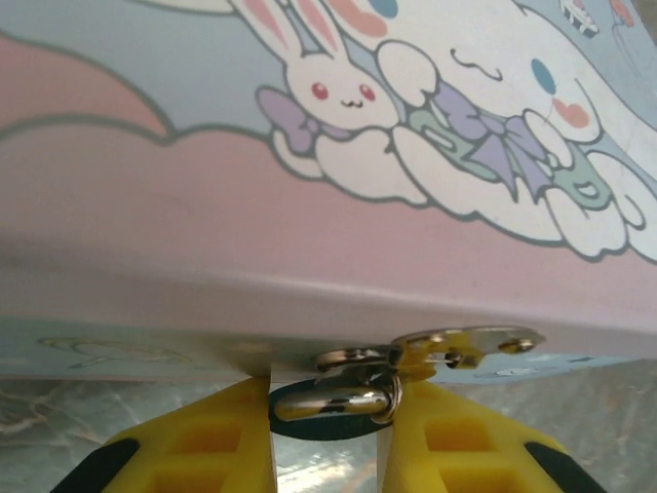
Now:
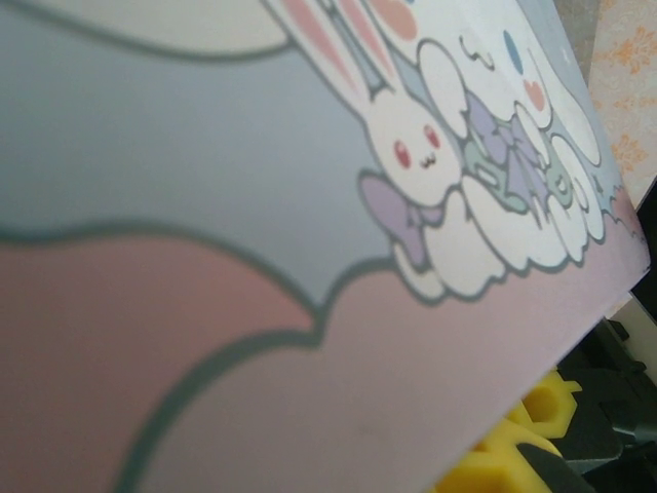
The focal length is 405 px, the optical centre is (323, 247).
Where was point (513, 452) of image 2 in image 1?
moved
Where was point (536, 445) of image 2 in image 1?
moved
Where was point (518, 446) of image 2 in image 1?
moved
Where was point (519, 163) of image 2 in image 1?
moved
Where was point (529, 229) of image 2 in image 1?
moved
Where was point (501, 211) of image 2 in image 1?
moved
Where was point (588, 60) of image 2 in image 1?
out of view
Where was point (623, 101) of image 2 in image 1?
out of view
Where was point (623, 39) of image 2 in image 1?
out of view
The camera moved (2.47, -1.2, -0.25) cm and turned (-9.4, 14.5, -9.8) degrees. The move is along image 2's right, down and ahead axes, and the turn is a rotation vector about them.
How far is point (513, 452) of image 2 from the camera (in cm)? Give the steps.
In image 1: it moved, so can't triangulate
Estimated depth ~ 6.1 cm
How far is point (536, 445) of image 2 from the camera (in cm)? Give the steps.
In image 1: it moved, so can't triangulate
Estimated depth ~ 6.2 cm
